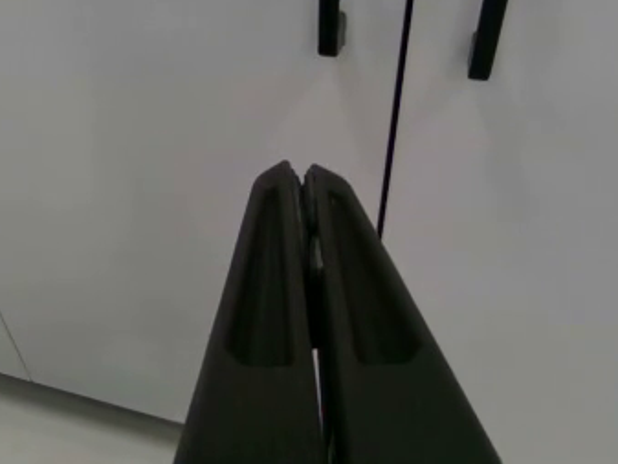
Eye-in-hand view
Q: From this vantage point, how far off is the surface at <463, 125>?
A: 34.5cm
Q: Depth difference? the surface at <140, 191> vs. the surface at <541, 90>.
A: 12.9cm
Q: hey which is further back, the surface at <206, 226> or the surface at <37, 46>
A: The surface at <206, 226>
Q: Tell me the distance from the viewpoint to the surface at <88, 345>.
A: 61.2cm
